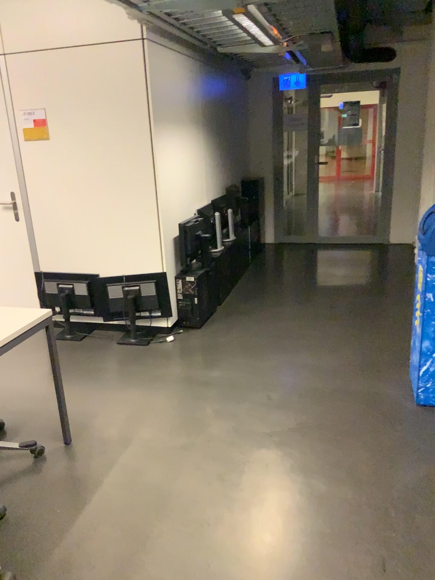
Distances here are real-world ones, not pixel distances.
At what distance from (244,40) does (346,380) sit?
2666 mm

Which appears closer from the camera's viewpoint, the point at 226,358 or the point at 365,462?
the point at 365,462

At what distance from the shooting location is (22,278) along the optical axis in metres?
3.98

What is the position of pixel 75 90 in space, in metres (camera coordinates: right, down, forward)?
(-0.99, -1.35, 3.37)

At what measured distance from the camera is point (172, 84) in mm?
3559

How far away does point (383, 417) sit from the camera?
2.56 meters

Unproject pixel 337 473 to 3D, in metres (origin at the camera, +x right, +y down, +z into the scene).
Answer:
(0.54, 0.85, 2.16)

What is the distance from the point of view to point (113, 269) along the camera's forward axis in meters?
3.73

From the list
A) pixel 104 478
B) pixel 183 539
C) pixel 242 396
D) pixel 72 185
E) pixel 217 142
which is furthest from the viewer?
pixel 217 142

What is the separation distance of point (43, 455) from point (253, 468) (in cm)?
104

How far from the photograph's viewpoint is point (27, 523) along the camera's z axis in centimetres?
196

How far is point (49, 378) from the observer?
3.14 metres

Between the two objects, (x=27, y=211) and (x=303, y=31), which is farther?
(x=27, y=211)

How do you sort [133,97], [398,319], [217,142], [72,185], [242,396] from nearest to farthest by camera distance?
[242,396]
[133,97]
[72,185]
[398,319]
[217,142]

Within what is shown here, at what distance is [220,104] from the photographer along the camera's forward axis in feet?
15.7

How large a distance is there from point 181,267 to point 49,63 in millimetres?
1719

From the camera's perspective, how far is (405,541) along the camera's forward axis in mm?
1791

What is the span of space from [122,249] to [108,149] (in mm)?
729

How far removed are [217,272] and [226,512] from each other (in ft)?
9.01

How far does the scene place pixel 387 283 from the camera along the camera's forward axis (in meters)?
4.64

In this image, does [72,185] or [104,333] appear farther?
[104,333]

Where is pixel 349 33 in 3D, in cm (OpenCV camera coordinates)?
(105, -198, 382)

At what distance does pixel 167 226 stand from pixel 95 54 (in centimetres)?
126
